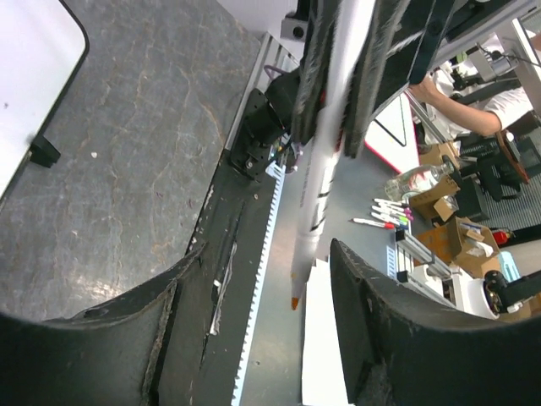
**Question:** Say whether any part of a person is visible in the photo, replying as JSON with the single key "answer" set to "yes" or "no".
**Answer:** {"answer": "yes"}

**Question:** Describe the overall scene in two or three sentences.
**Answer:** A camera on a gripper looks past dark jaws toward a long white stick-like object with an orange-brown tip, above a grey work surface and a speckled grey floor. Markers, a clear bottle, cardboard boxes and robotic equipment are on the right. A person's arm is partly visible near the upper right.

**Question:** Compute the depth of the point at 434,48 in camera coordinates.
**Answer:** Approximately 5.9 inches.

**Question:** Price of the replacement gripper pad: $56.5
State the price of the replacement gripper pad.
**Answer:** The replacement gripper pad costs $56.5.

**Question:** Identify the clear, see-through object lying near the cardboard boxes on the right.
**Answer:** It is a clear bottle.

